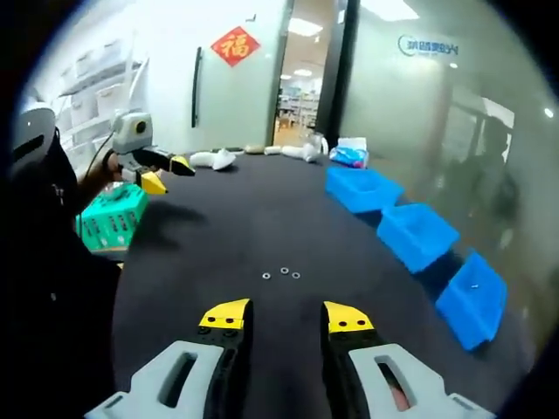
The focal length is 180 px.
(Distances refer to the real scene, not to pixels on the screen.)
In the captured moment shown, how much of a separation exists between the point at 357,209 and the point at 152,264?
1.213ft

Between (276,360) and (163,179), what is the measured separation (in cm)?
46.5

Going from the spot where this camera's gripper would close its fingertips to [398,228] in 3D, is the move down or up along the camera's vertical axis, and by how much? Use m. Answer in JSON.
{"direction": "up", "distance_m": 0.035}

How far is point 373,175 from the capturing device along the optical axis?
1.512 feet

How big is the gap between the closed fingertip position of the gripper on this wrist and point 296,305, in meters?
0.07

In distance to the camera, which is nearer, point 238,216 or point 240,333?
point 240,333

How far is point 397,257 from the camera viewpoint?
0.27 metres

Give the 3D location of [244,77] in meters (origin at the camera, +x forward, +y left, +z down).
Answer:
(1.268, 0.381, -1.221)

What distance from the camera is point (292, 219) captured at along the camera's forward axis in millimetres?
321

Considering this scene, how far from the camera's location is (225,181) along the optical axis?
1.355ft

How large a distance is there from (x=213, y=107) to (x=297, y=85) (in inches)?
34.12

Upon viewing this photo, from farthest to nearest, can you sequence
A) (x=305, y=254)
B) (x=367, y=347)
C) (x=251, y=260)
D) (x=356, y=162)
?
(x=356, y=162) > (x=305, y=254) > (x=251, y=260) > (x=367, y=347)

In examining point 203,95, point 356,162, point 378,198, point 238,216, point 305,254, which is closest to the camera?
point 305,254

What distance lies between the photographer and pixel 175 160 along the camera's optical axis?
0.859 feet

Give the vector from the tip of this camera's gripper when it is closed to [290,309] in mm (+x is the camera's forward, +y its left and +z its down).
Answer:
(55, 9, 47)

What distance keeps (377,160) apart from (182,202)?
63.8 cm

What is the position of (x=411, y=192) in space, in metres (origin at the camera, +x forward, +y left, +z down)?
(0.494, -0.394, -0.073)

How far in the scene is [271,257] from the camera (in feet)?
0.80

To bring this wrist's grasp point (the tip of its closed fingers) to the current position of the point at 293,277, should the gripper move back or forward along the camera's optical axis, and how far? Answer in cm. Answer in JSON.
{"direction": "forward", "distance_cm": 9.3}

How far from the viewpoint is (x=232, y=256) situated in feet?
0.77

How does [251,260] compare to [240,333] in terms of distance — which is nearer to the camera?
[240,333]

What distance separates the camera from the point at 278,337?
0.505 ft

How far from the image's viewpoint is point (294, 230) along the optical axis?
299 mm

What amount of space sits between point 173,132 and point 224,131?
0.51 m

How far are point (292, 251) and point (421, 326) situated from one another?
215 millimetres

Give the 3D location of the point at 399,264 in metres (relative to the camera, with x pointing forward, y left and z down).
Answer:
(0.256, -0.182, 0.080)

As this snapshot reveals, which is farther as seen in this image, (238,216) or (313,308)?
(238,216)
